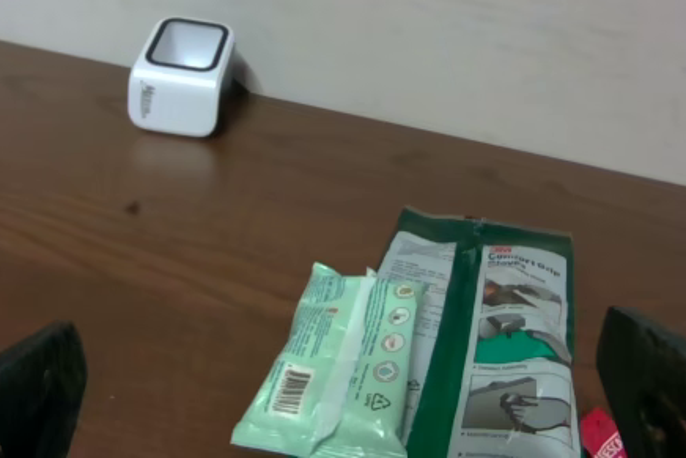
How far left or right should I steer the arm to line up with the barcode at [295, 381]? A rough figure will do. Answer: 2 cm to the left
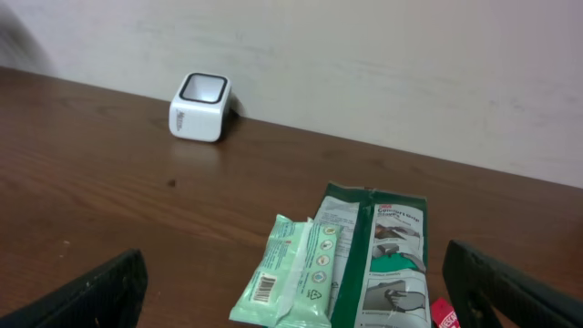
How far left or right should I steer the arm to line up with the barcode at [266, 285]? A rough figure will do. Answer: 2 cm to the left
